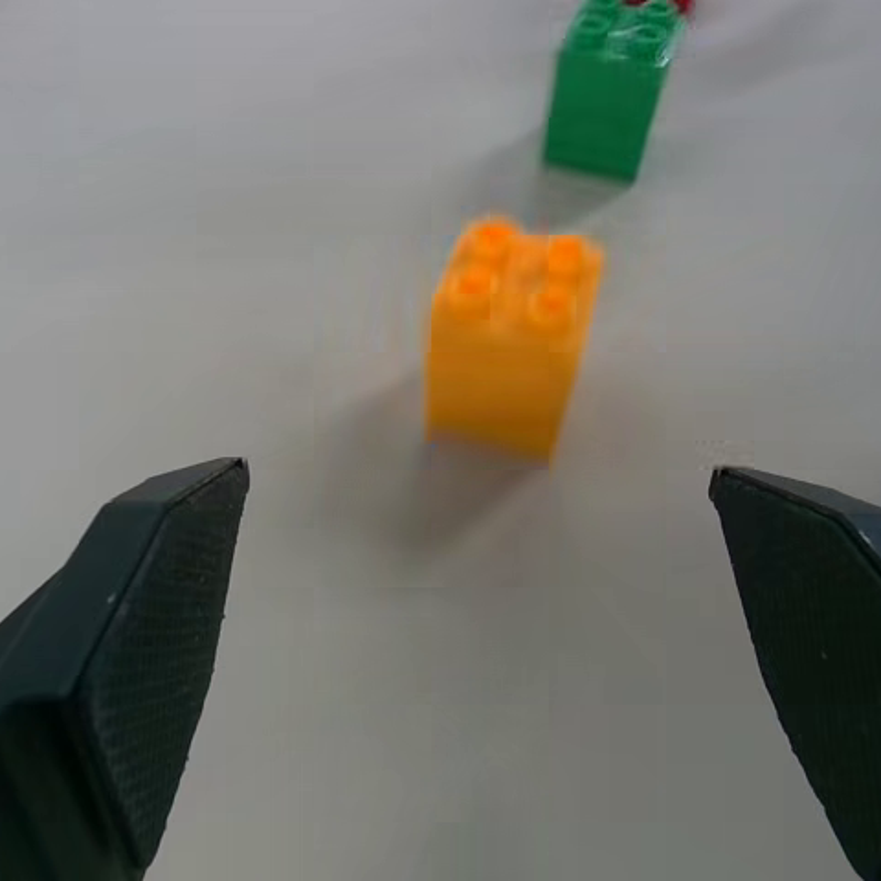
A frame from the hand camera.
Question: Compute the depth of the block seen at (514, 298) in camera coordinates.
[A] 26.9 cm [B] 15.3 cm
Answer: [B] 15.3 cm

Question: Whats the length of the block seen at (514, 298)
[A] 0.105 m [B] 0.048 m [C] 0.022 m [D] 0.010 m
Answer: [B] 0.048 m

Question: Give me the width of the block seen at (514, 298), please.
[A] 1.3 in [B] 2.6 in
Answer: [A] 1.3 in

